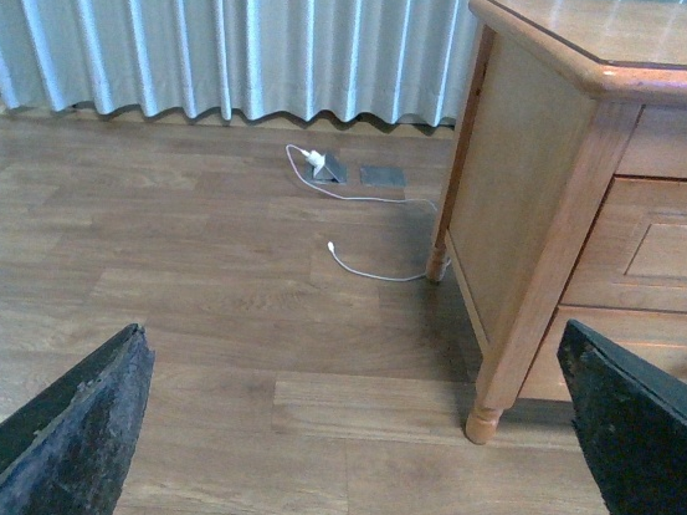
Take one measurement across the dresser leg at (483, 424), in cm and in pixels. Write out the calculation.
True span ~ 3.9 cm
Edges: (467, 419), (496, 429)
Apparent span = sqrt((496 - 467)**2 + (429 - 419)**2) = 31 px
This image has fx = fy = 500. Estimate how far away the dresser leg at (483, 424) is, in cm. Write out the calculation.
Distance from the camera = focal length * true span / apparent span = 500 * 3.9 / 31 = 62.9 cm
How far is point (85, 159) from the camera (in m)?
1.422
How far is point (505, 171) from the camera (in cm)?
61.5
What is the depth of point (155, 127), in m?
1.640
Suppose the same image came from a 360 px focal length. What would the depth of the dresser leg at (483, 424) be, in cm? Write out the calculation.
Distance from the camera = focal length * true span / apparent span = 360 * 3.9 / 31 = 45.3 cm
